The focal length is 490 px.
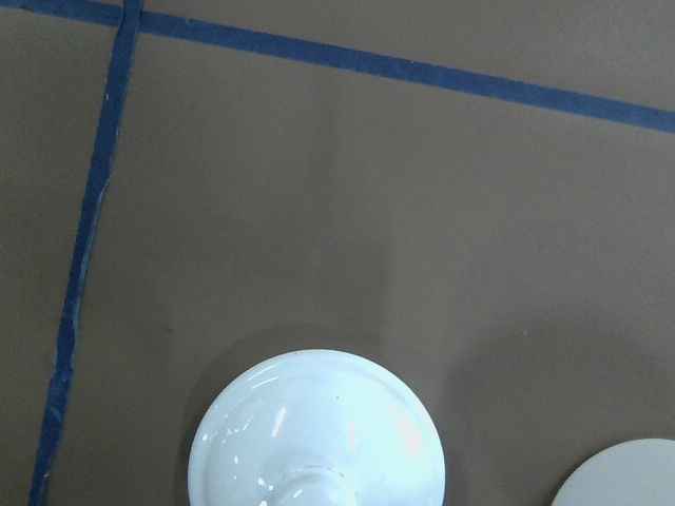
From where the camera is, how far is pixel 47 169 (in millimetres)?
214

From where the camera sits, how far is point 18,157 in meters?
0.213

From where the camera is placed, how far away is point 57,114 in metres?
0.214

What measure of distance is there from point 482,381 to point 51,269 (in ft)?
0.645

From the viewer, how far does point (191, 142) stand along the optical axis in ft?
0.707

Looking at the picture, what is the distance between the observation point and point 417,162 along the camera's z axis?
218 millimetres

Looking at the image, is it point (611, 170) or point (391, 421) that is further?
point (611, 170)

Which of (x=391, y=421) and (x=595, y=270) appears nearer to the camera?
(x=391, y=421)

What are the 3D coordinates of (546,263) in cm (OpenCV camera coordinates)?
(9.4, 0.4, 22.0)

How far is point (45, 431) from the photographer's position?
213mm

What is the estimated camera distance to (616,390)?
0.725 ft

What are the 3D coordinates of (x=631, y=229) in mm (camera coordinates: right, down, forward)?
(133, -12, 221)

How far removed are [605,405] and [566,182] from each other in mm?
102

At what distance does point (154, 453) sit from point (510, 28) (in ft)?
0.808

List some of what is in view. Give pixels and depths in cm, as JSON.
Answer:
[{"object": "lid", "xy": [316, 432], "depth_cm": 19.7}]

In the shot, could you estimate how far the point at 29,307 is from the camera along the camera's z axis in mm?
213

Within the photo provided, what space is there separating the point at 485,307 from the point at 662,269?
0.272ft
